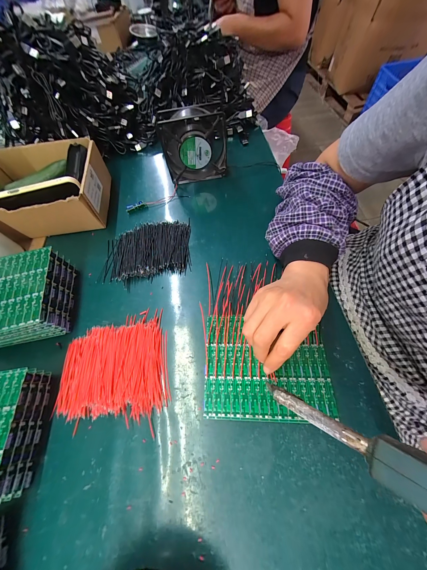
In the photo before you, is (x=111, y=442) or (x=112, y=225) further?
(x=112, y=225)

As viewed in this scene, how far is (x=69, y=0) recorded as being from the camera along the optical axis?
1019 millimetres

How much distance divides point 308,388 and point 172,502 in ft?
0.630

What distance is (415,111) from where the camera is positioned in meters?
0.194

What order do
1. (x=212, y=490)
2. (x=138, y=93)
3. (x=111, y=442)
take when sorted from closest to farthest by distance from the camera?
(x=212, y=490), (x=111, y=442), (x=138, y=93)

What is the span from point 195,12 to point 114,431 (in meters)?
1.447

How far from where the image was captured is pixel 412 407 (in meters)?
0.304

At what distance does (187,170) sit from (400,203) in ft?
1.215

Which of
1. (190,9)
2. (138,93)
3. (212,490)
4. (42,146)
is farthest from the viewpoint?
(190,9)

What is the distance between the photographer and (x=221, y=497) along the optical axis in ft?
0.718

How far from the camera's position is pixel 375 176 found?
0.879ft

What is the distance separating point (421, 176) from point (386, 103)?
90mm

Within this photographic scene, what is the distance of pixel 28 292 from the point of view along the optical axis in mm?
285

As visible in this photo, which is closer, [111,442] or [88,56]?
[111,442]

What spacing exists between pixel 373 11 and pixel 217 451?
7.208 feet

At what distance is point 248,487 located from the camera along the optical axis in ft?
0.725

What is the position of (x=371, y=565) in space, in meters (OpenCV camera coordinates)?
(0.143, 0.253, 0.188)

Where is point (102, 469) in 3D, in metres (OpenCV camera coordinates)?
(-0.128, 0.214, 0.241)

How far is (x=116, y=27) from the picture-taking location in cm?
85.3

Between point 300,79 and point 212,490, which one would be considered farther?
point 300,79

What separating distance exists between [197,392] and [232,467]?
8.5 cm

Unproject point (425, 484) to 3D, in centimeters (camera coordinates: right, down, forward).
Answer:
(12.9, 12.1, 12.6)

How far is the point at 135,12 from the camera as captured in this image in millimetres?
975
